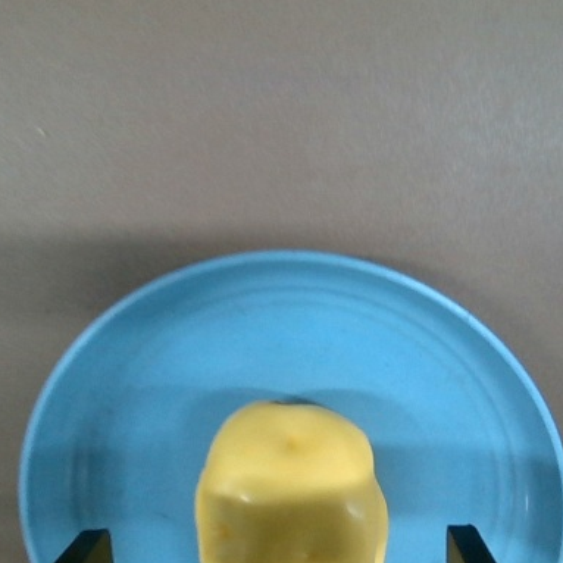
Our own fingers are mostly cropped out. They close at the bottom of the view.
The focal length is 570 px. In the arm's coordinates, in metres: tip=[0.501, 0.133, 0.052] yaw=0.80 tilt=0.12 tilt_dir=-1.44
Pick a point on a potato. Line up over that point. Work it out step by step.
Potato: at (291, 554)
Spot straight below the gripper: (285, 535)
Gap right in the image ≈ 0.002 m
Gap up in the image ≈ -0.006 m
Image right, in the arm's axes = (cos(yaw), sin(yaw)) = (cos(0.80), sin(0.80)) = (0.697, 0.717)
Image up, in the arm's axes = (-sin(yaw), cos(yaw)) = (-0.717, 0.697)
Move = gap right × image right + gap up × image up = 0.002 × (0.697, 0.717) + (-0.006) × (-0.717, 0.697) = (0.006, -0.003) m
Goal = tip + move = (0.501, 0.133) + (0.006, -0.003) = (0.507, 0.130) m
Distance to move = √(0.006² + (-0.003)²) = 0.007 m
Lined up before moving (within 0.02 m)? 0.007 < 0.02, so yes
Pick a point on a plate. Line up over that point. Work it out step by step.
Plate: at (316, 319)
Spot straight below the gripper: (285, 535)
Gap right in the image ≈ 0.007 m
Gap up in the image ≈ 0.059 m
Image right, in the arm's axes = (cos(yaw), sin(yaw)) = (cos(0.80), sin(0.80)) = (0.697, 0.717)
Image up, in the arm's axes = (-sin(yaw), cos(yaw)) = (-0.717, 0.697)
Move = gap right × image right + gap up × image up = 0.007 × (0.697, 0.717) + 0.059 × (-0.717, 0.697) = (-0.037, 0.046) m
Goal = tip + move = (0.501, 0.133) + (-0.037, 0.046) = (0.464, 0.179) m
Distance to move = √((-0.037)² + 0.046²) = 0.059 m
Lined up before moving (within 0.02 m)? 0.059 ≥ 0.02, so no
